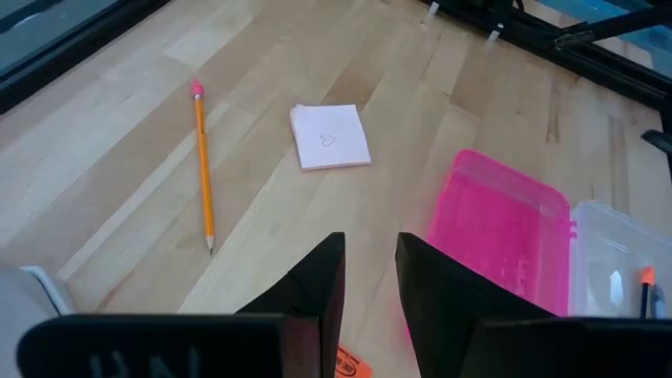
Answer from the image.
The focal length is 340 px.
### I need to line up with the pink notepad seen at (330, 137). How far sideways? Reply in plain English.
The side offset from the fingertips to the pink notepad seen at (330, 137) works out to 2.1 centimeters left.

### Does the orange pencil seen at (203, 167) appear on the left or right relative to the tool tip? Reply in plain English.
Relative to the end effector, the orange pencil seen at (203, 167) falls on the left.

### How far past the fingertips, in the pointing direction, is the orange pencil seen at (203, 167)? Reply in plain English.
Counting only the direction the gripper points, the orange pencil seen at (203, 167) is ahead of the jaw tips by 21.5 centimeters.

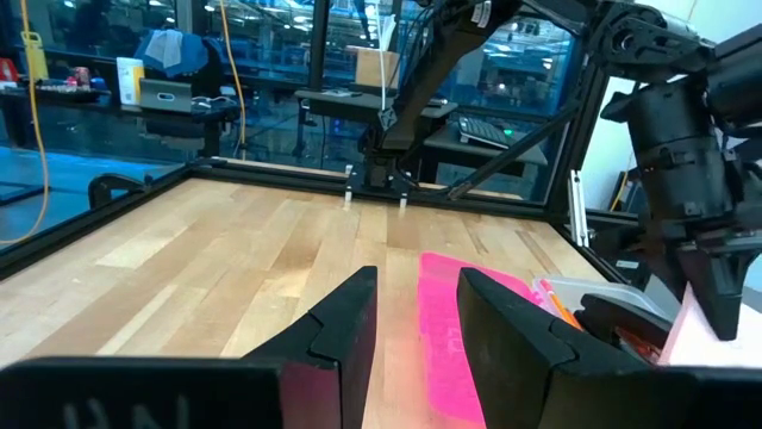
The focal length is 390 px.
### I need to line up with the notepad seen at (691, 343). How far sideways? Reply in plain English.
The side offset from the fingertips to the notepad seen at (691, 343) works out to 22.5 centimeters right.

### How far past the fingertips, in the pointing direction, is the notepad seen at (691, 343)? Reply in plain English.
Counting only the direction the gripper points, the notepad seen at (691, 343) is ahead of the jaw tips by 14.7 centimeters.

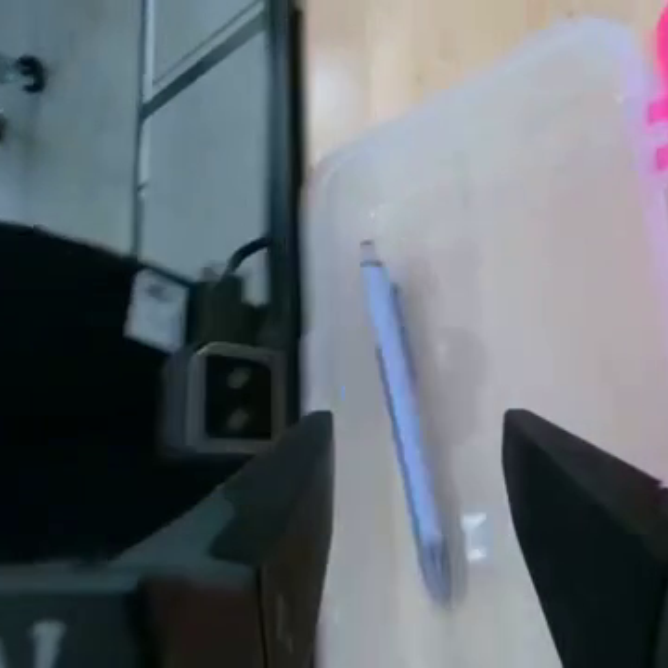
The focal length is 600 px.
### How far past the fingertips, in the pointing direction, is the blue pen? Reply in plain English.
Counting only the direction the gripper points, the blue pen is ahead of the jaw tips by 11.1 centimeters.

